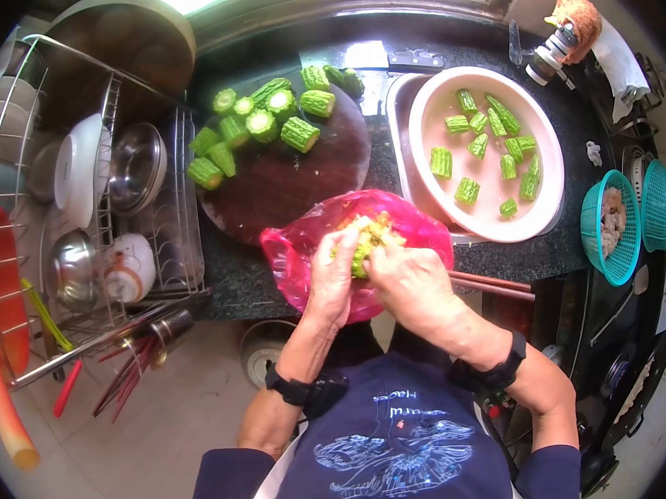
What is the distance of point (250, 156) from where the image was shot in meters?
0.397

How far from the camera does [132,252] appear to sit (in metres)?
0.366

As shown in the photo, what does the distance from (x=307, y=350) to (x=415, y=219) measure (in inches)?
9.16

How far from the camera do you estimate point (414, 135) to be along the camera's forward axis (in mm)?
401

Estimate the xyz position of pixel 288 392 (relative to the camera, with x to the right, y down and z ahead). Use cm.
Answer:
(-5.5, 17.6, 27.7)

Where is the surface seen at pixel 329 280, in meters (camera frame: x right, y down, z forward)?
(-0.004, 0.036, 0.295)

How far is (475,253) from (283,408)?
0.403 metres

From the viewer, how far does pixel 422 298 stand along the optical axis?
245mm

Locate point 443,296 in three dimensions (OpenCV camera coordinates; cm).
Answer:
(11.4, 4.7, 24.3)

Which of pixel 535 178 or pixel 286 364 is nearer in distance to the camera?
pixel 286 364

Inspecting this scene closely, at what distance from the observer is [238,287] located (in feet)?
1.513

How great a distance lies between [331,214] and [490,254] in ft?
0.992

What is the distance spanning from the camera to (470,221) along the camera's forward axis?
1.371 ft

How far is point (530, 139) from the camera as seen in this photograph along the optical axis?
16.12 inches

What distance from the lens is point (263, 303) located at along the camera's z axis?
1.501 feet

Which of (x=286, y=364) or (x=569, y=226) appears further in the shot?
(x=569, y=226)

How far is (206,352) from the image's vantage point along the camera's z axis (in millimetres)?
801

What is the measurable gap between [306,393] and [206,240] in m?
0.347

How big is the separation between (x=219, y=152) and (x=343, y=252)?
0.878 ft

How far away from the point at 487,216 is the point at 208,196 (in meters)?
0.541
